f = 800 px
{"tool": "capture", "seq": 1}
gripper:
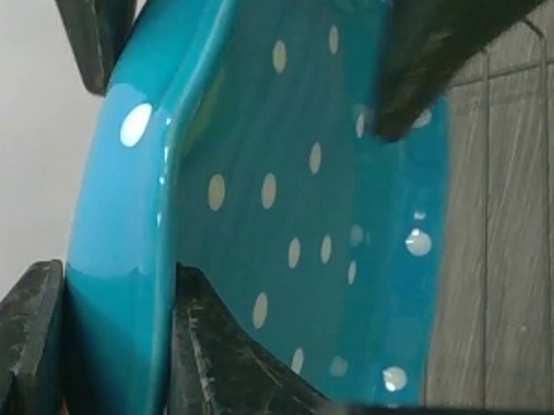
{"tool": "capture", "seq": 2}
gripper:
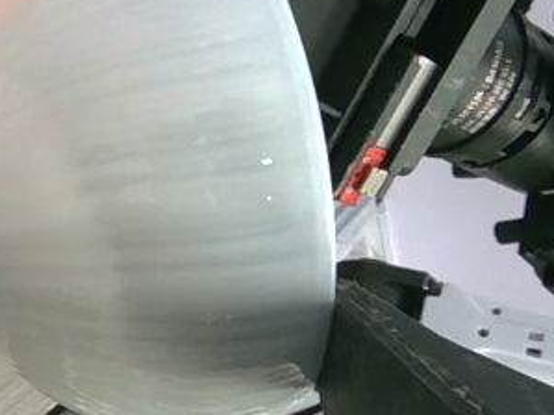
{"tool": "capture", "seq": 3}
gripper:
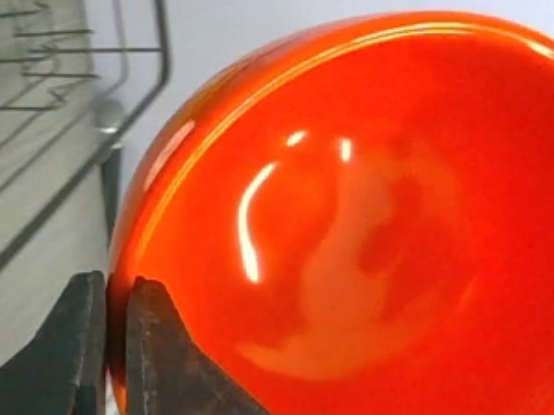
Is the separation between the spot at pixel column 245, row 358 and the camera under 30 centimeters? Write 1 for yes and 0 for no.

1

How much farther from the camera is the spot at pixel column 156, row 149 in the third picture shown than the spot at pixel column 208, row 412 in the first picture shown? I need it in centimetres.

5.8 centimeters.

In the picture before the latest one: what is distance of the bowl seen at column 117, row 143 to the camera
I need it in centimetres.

11.8 centimeters.

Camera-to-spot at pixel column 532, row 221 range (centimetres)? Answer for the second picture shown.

33.7 centimeters.

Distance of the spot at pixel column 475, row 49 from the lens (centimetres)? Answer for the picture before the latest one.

23.9 centimeters.

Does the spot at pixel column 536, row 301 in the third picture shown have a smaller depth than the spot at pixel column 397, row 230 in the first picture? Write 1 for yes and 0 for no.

1

